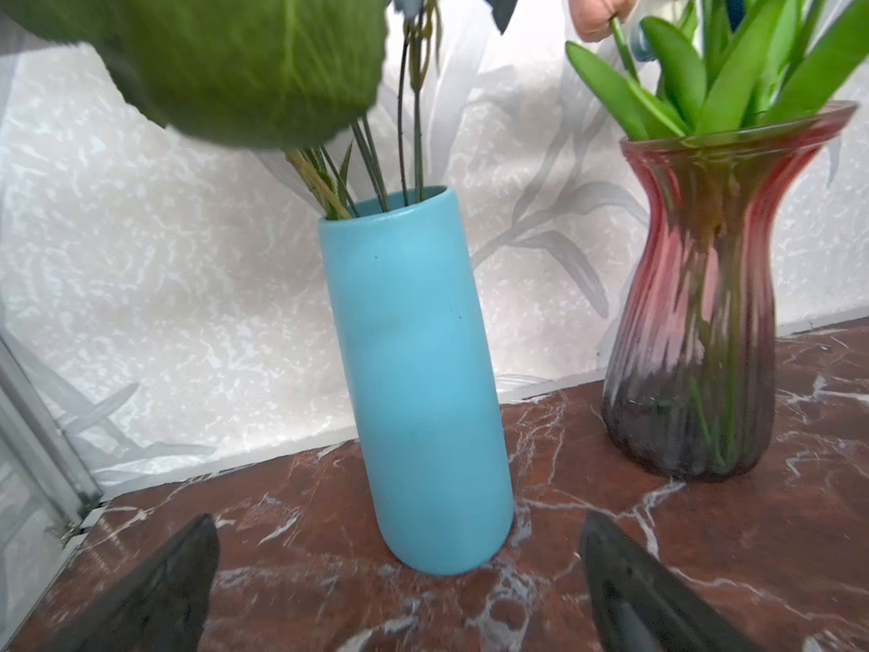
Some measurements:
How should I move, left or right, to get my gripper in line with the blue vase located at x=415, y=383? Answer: right
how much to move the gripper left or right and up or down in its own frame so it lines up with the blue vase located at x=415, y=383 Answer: right 1.1cm and down 2.3cm
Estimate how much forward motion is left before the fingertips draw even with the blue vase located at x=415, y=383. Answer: 9.6cm
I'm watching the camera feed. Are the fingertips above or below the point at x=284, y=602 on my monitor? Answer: above
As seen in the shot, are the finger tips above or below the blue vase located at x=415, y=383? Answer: below
